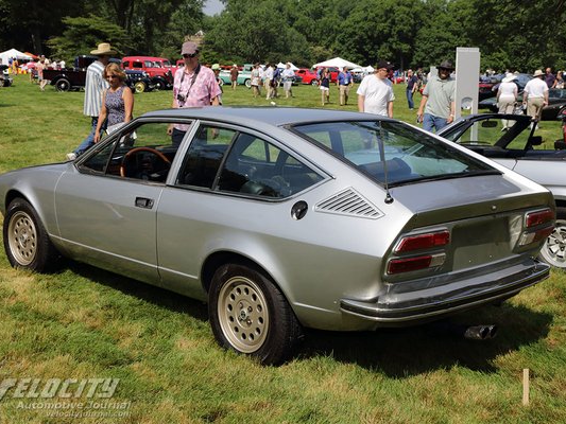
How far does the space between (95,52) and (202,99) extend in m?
2.52

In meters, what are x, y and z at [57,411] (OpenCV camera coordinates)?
(-1.15, 1.02, 3.54)

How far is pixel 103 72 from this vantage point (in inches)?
364

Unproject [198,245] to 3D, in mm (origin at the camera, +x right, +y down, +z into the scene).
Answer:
(-521, 205, 4246)

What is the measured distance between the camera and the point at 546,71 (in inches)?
1240

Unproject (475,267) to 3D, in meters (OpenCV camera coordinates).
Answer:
(1.07, 0.31, 3.86)

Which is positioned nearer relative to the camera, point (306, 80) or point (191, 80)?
point (191, 80)

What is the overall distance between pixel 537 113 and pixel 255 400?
17076 mm

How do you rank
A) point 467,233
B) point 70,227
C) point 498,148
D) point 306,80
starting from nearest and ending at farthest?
1. point 467,233
2. point 70,227
3. point 498,148
4. point 306,80

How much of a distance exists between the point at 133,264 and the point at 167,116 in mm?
1084

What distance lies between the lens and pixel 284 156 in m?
4.18

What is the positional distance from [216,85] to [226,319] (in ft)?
14.8

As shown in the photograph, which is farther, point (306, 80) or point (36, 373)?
point (306, 80)

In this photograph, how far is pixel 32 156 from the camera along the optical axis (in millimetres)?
13108

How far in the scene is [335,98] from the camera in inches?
1393

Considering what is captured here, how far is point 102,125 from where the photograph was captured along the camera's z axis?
29.2 feet

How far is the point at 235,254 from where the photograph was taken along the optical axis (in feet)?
13.5

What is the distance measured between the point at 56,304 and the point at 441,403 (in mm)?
2944

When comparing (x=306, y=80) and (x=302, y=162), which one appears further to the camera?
(x=306, y=80)

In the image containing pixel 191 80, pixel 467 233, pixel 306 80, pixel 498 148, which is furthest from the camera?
pixel 306 80

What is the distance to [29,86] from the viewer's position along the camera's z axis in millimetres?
35723

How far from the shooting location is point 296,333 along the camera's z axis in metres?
3.91

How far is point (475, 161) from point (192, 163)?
6.07 feet
